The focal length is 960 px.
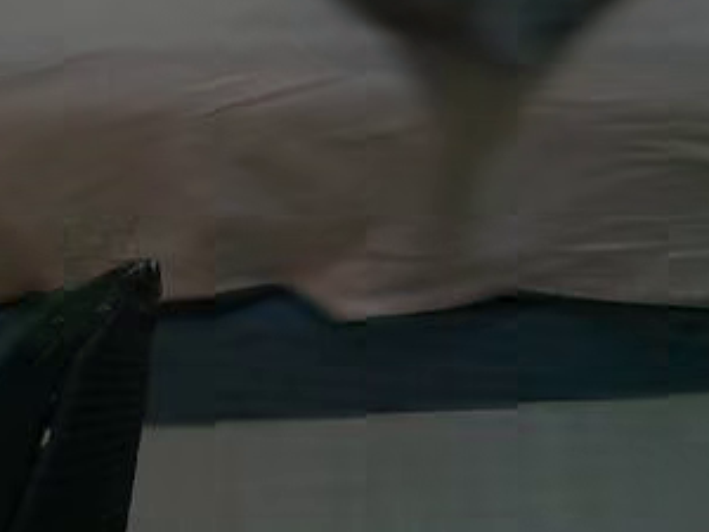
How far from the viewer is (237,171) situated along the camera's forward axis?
0.53 meters

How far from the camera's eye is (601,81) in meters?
0.50

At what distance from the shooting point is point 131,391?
0.10 m

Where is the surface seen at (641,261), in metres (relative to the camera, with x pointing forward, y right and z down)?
(0.607, 0.182, -0.004)

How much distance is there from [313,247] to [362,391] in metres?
0.24

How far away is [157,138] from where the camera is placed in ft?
1.67

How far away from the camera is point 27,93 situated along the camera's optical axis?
49.1 centimetres

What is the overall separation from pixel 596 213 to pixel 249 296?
240 mm

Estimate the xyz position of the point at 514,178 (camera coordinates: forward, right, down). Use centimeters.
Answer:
(54.0, 9.0, -5.0)

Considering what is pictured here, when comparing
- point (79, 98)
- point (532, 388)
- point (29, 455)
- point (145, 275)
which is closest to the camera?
point (29, 455)

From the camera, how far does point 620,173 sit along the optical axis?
54.2cm

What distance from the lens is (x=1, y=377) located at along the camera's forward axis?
0.279ft

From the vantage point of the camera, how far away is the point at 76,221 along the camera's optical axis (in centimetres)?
56.4

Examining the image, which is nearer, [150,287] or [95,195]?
[150,287]

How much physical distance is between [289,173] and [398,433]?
38.1 cm

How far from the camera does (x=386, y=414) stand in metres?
0.86

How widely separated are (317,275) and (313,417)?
0.845 ft

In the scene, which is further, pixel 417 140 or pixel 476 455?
pixel 476 455

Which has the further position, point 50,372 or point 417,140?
point 417,140

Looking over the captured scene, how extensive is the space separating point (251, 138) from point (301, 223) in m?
0.08

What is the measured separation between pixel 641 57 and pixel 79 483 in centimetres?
46.2

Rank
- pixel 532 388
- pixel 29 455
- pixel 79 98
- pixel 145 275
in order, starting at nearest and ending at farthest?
pixel 29 455, pixel 145 275, pixel 79 98, pixel 532 388

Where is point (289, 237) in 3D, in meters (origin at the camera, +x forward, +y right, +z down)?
(0.588, -0.040, -0.018)
